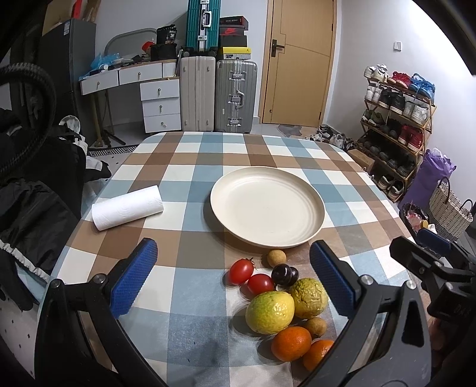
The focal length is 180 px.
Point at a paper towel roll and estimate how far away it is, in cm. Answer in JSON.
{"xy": [128, 207], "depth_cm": 25.3}
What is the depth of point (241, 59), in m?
1.351
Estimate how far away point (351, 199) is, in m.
0.356
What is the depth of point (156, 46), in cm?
109.9
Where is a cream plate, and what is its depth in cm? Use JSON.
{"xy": [268, 205], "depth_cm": 32.2}
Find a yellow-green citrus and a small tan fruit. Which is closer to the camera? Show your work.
Yellow-green citrus: at (270, 312), depth ≈ 13.9 cm
Small tan fruit: at (276, 257), depth ≈ 21.8 cm
Compare the depths: 13.9 < 21.8
Closer to the camera: yellow-green citrus
